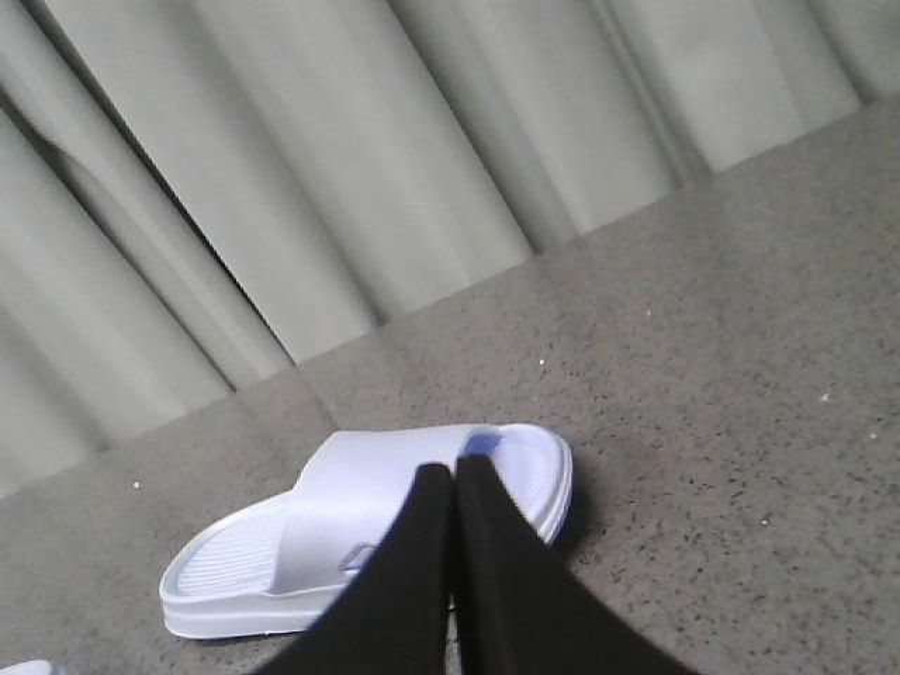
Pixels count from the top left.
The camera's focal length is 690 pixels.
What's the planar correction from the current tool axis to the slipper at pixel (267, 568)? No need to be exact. Left: 3 inches, down: 6 inches
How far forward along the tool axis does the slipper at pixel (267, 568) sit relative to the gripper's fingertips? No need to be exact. 7 inches
